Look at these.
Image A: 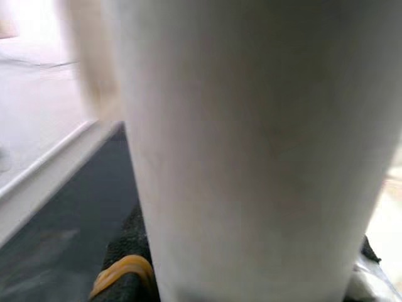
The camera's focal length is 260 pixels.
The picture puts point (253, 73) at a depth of 4.1 centimetres.
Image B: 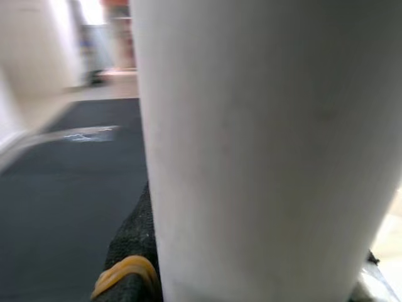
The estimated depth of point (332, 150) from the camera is 4.6 centimetres.
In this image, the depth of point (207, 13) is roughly 4.1 centimetres.
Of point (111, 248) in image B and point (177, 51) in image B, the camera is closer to point (177, 51) in image B.
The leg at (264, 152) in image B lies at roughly 4.7 centimetres from the camera.
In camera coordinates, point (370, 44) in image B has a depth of 3.9 centimetres.
